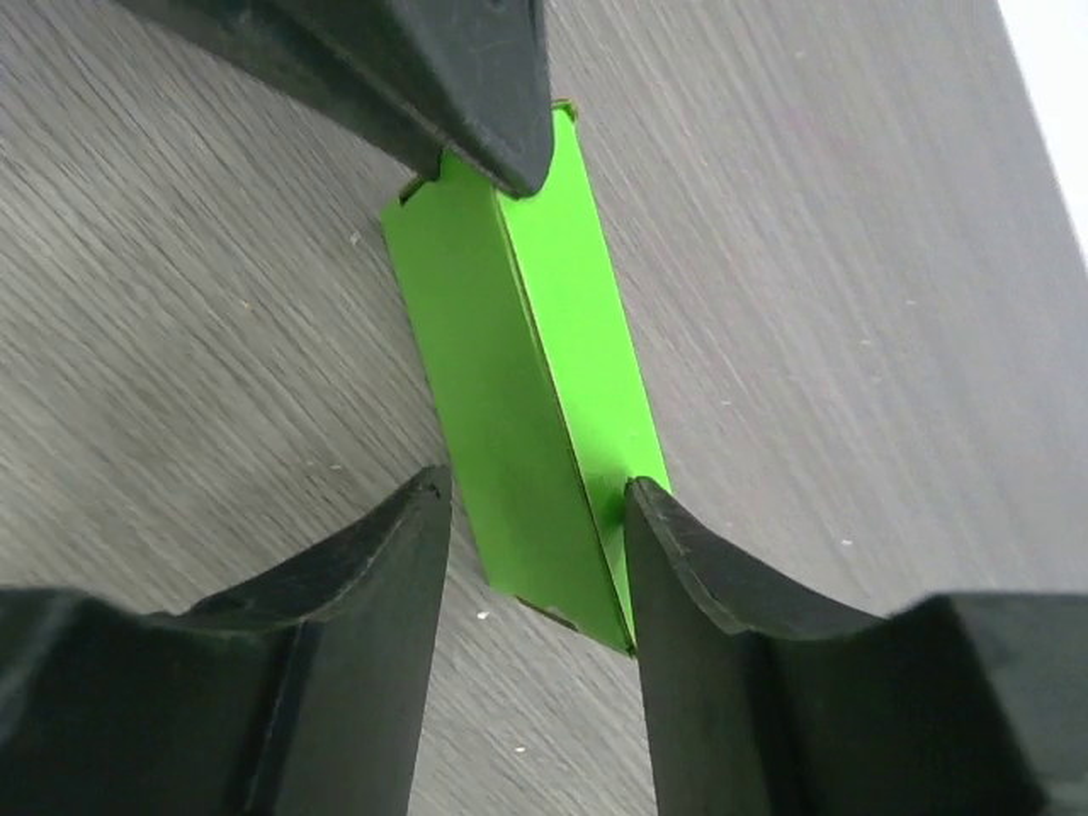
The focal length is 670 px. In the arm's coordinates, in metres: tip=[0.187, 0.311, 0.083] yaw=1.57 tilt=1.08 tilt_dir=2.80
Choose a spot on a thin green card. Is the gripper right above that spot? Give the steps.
Thin green card: pixel (507, 281)
Going straight down, the gripper lands at: (415, 484)
Gap right in the image ≈ -0.011 m (measured in the arm's xy plane; from this camera angle, the point appears right of the landing spot)
Gap up in the image ≈ 0.044 m
Image right, in the arm's axes = (cos(yaw), sin(yaw)) = (cos(1.57), sin(1.57)) = (0.001, 1.000)
Image up, in the arm's axes = (-sin(yaw), cos(yaw)) = (-1.000, 0.001)
Move = gap right * image right + gap up * image up = -0.011 * (0.001, 1.000) + 0.044 * (-1.000, 0.001) = (-0.044, -0.011) m
Goal = tip + move = (0.187, 0.311) + (-0.044, -0.011) = (0.143, 0.300) m
Length of the move = sqrt((-0.044)^2 + (-0.011)^2) = 0.045 m
Lined up (within 0.02 m)? 0.045 >= 0.02, so no
